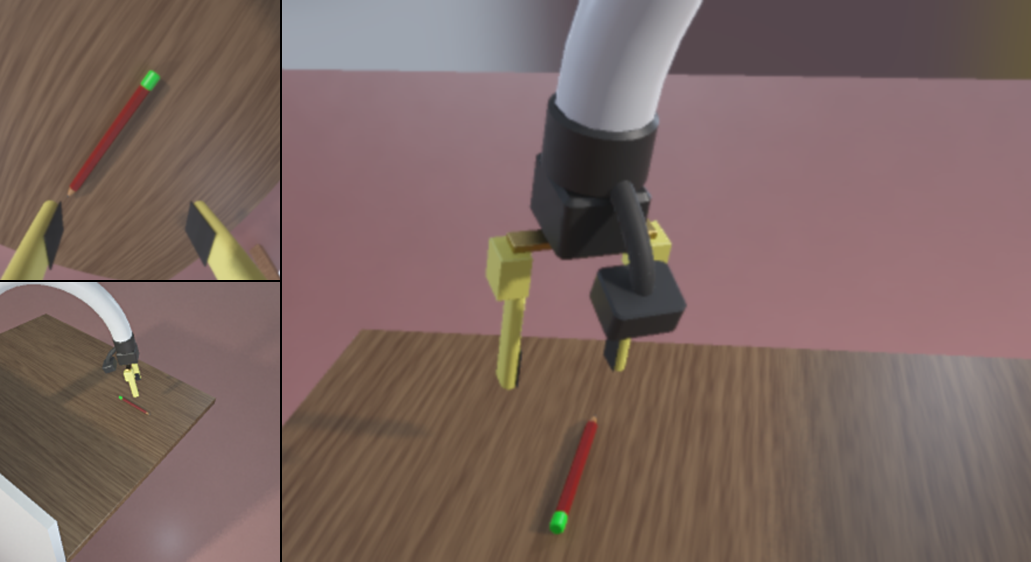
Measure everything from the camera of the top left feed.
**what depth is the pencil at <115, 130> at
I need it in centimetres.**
16.0 cm

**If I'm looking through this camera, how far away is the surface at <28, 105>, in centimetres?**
14.5 cm

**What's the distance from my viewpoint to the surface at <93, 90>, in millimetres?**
152 mm

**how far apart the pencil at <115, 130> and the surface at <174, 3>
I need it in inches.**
4.2 in

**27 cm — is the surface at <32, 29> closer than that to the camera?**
yes

